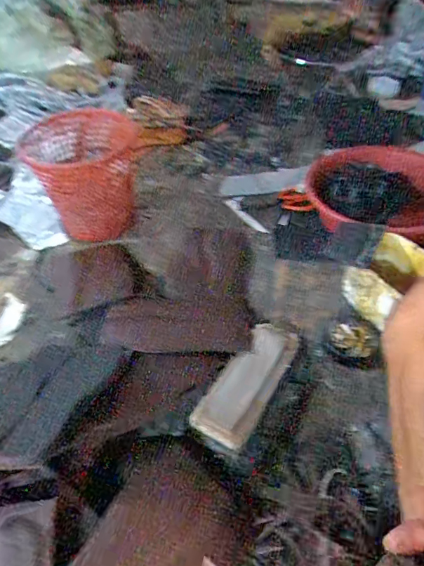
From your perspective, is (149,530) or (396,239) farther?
(396,239)

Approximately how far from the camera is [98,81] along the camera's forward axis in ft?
5.469

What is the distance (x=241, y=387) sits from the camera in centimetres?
68.6

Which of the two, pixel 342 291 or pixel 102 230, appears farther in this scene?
pixel 102 230

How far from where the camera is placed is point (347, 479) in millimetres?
585

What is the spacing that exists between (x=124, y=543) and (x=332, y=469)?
295 millimetres

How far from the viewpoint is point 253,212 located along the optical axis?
3.762 feet

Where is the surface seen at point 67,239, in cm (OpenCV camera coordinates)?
(-36.5, -11.0, 106.0)

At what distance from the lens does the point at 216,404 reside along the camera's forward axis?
0.659m

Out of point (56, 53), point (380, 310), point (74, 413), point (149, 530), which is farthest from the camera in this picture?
point (56, 53)

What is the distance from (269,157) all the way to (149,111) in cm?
59.1

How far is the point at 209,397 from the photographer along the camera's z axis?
2.176 feet

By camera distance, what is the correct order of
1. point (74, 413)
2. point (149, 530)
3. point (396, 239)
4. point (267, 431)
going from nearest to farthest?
point (149, 530) < point (74, 413) < point (267, 431) < point (396, 239)

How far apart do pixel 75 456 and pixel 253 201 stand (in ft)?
2.567

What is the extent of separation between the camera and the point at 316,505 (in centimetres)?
55.7

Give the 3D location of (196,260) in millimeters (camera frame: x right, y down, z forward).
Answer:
(-34, -51, 949)

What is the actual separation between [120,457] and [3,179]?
1043 mm

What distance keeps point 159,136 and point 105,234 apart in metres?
0.495

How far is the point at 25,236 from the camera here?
1.078 m

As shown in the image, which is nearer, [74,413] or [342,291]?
[74,413]

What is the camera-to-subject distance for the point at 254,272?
36.38 inches

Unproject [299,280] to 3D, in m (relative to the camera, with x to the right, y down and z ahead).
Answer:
(0.183, -0.005, 0.880)

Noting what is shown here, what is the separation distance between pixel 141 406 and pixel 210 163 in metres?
0.867
